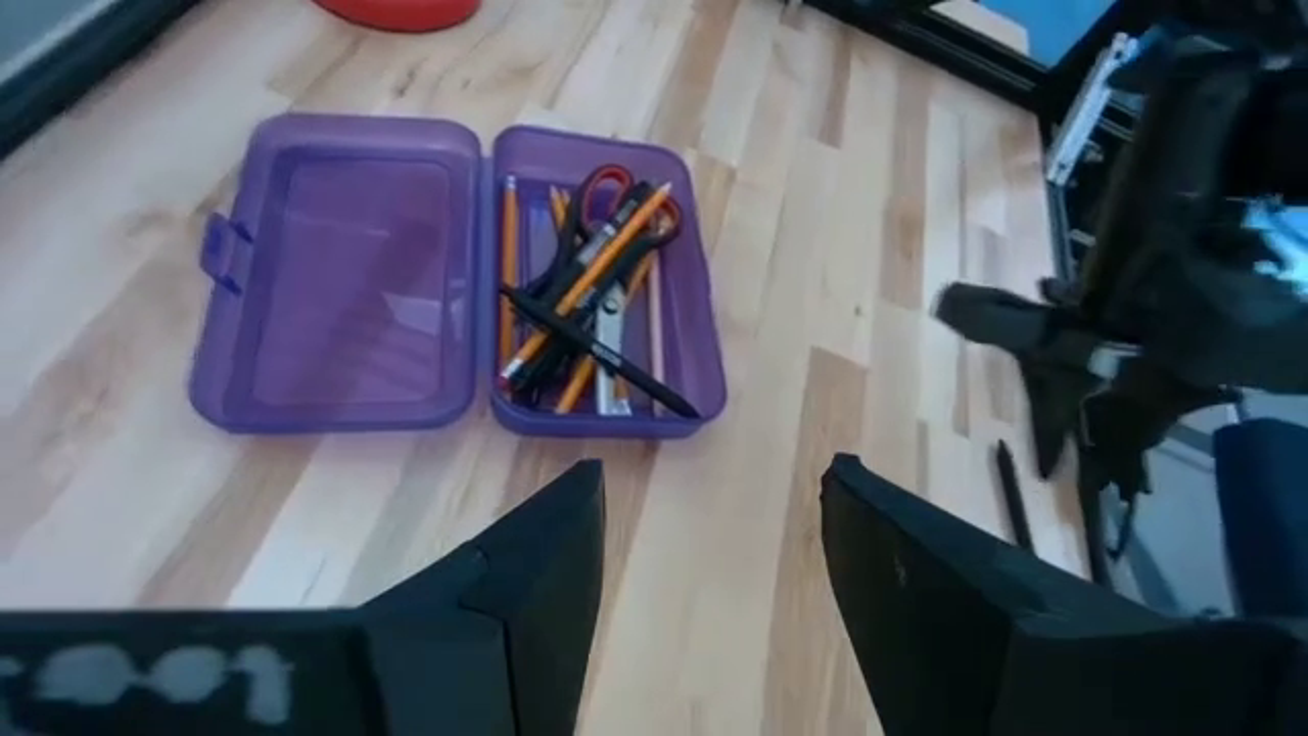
What would the translucent purple case measure tip to tip? (in cm) A rough figure will do.
Answer:
29 centimeters.
